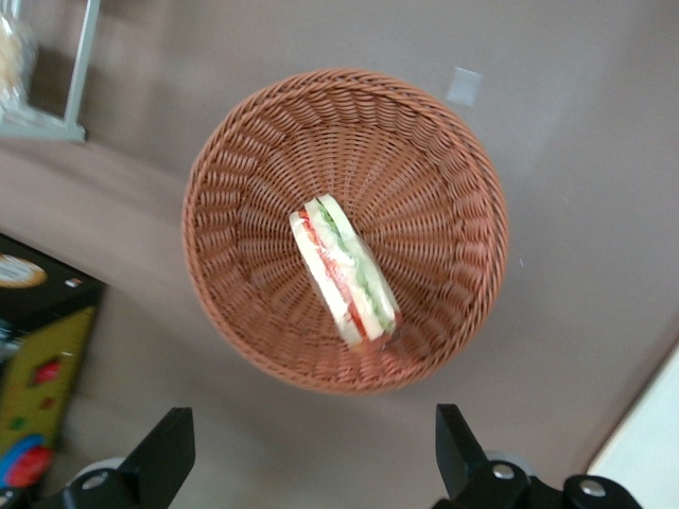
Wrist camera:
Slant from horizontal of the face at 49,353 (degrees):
87°
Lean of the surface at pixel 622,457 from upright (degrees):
87°
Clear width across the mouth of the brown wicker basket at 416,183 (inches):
10.8 inches
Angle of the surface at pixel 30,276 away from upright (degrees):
1°
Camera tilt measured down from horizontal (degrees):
76°
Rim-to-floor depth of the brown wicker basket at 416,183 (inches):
1.8 inches
